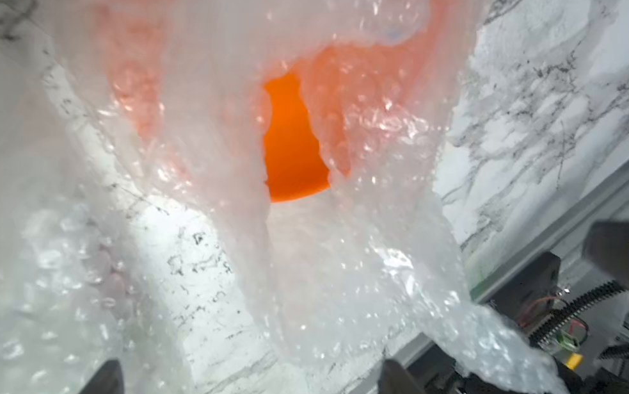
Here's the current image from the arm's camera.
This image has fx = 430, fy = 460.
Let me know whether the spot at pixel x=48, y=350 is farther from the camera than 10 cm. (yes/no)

yes

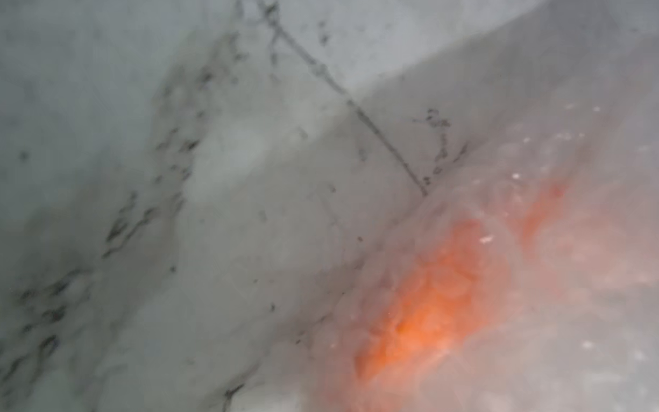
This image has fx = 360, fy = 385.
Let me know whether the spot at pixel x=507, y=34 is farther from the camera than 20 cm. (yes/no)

no

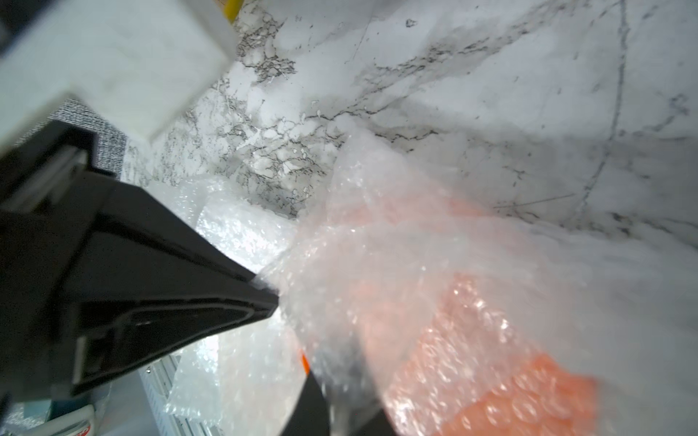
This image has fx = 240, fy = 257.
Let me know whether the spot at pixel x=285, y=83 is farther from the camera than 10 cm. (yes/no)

yes

